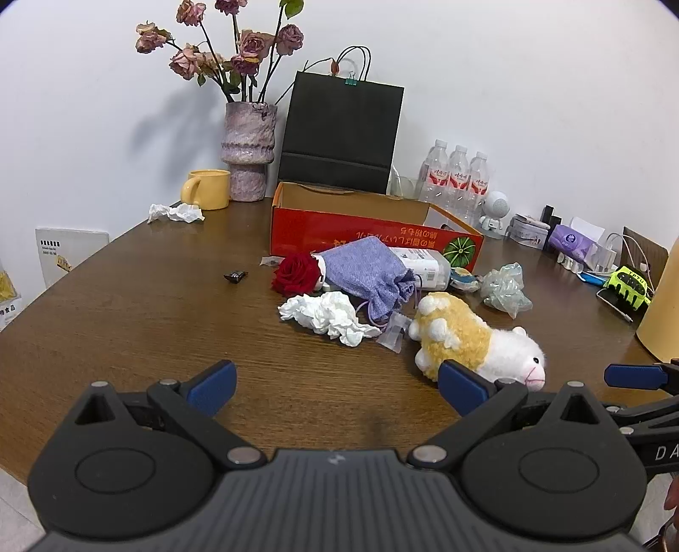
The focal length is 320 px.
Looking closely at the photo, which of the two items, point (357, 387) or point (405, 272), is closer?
point (357, 387)

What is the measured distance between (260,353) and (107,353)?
13.9cm

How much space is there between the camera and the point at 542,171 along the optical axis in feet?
2.651

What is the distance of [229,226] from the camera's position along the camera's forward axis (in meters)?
0.546

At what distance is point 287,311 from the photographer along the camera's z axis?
30.2 cm

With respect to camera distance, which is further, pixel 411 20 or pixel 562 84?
pixel 562 84

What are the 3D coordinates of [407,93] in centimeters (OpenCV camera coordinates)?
(18.5, -50.5, 71.7)

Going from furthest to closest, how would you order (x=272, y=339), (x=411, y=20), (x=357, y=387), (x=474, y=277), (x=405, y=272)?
(x=411, y=20)
(x=474, y=277)
(x=405, y=272)
(x=272, y=339)
(x=357, y=387)

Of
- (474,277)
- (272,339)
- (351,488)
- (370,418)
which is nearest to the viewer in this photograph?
(351,488)

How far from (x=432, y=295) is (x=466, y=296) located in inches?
6.37

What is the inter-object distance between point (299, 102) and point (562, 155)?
835 mm

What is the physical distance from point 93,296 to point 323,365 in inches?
10.64

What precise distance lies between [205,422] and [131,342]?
22.2 cm

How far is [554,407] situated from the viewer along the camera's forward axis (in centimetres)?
7.0

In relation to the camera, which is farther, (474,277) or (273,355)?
(474,277)

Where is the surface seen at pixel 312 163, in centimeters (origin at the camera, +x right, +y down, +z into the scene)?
(-5.7, -27.6, 68.9)

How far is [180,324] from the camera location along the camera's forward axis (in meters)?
0.273

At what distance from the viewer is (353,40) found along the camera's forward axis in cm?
64.6

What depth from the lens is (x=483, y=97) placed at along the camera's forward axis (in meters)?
0.716

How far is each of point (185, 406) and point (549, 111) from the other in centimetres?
111.6

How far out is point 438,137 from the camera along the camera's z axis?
0.773 m

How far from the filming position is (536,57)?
64.0cm

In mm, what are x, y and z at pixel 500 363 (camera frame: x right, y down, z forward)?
(130, 63, 223)
